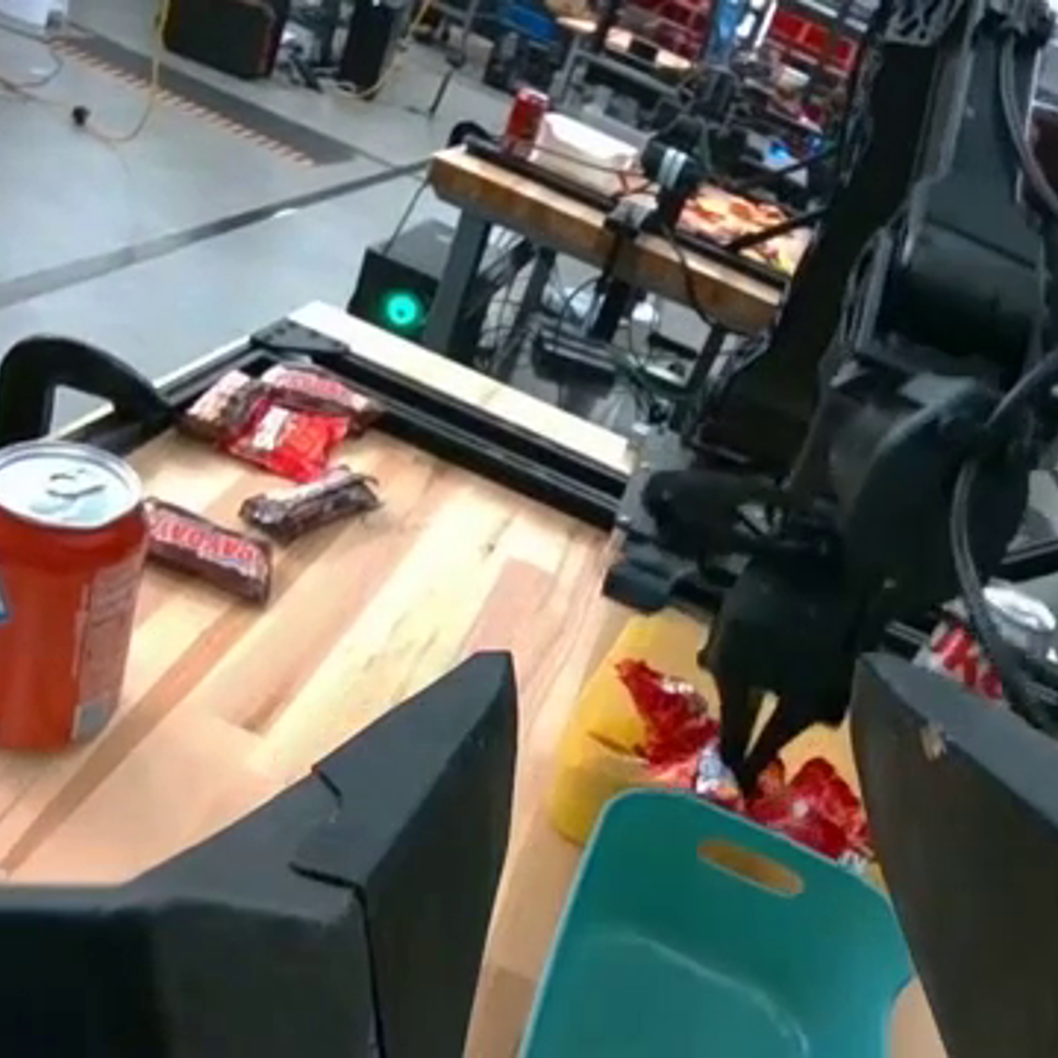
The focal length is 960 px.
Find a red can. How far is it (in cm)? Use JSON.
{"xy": [51, 530], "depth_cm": 34.5}
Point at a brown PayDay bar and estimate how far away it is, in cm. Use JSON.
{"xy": [201, 548], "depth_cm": 52.7}
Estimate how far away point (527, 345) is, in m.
2.878
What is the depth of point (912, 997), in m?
0.472
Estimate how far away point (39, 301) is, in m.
2.513
